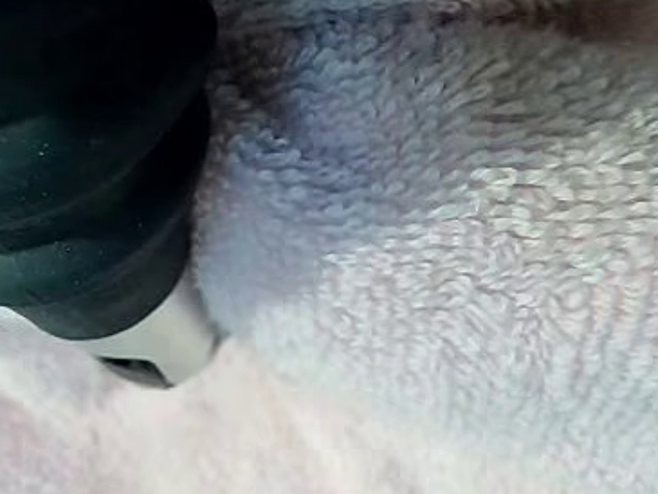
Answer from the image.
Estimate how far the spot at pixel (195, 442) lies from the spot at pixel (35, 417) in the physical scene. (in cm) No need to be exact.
They're about 3 centimetres apart.

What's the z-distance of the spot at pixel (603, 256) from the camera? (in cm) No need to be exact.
That's 6 centimetres.

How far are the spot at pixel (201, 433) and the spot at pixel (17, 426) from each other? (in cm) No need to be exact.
About 3 centimetres apart.

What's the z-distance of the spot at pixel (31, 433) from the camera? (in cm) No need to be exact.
Somewhere near 10 centimetres.

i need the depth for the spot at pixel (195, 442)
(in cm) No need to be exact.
Around 10 centimetres.

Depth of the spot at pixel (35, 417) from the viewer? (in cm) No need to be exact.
I'd estimate 10 centimetres.

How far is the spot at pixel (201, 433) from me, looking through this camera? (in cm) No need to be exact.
About 10 centimetres.

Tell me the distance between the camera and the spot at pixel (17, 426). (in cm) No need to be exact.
Close to 10 centimetres.

